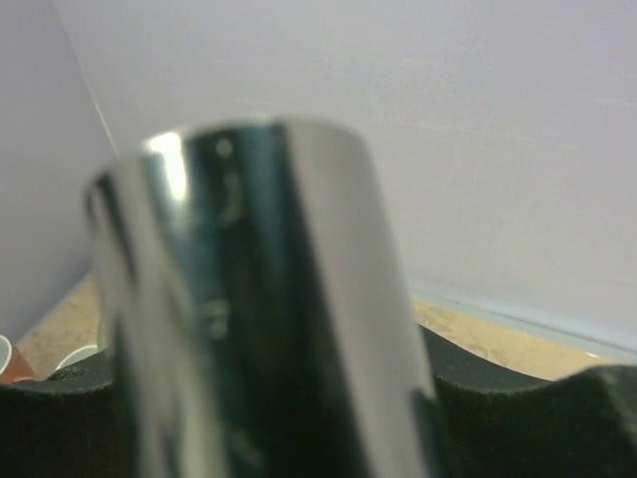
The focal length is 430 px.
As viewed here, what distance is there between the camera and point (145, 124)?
65.5 cm

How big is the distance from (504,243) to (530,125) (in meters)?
0.15

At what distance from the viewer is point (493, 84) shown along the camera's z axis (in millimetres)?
419

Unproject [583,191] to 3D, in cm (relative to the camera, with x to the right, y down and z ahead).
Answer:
(26.5, -4.7, 45.0)

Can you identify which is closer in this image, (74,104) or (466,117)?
(466,117)

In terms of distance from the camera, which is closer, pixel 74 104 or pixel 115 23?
pixel 115 23

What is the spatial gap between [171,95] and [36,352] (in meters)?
0.41

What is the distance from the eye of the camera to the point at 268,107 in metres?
0.54

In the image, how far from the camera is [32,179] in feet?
1.96

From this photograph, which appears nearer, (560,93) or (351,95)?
(560,93)

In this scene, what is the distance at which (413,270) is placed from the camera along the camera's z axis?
61.3 cm

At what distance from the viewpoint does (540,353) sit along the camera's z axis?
529 millimetres

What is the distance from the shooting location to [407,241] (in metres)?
0.58

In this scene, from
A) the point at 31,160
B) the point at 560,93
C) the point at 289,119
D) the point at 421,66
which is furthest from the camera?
the point at 31,160

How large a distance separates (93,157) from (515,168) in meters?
0.62

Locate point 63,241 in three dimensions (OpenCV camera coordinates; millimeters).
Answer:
(-411, 4, 664)

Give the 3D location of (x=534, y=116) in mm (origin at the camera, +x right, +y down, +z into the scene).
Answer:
(204, -116, 423)

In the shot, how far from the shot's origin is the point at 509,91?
1.372 feet

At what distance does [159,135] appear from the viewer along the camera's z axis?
0.66m

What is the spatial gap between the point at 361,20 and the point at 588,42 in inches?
7.73

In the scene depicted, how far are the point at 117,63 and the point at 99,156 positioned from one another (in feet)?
0.56

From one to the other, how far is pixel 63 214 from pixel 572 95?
0.69 meters

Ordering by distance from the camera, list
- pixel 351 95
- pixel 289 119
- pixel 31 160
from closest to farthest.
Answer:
pixel 351 95 → pixel 289 119 → pixel 31 160
